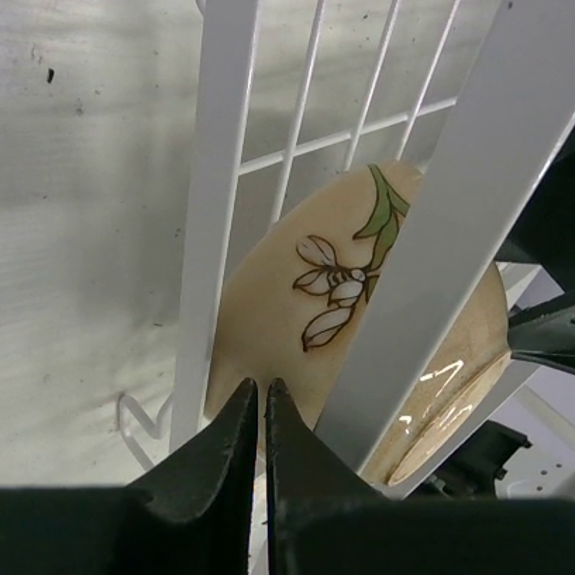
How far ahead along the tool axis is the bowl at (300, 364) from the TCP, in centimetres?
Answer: 0.8 cm.
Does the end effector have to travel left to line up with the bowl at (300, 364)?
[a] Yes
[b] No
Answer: b
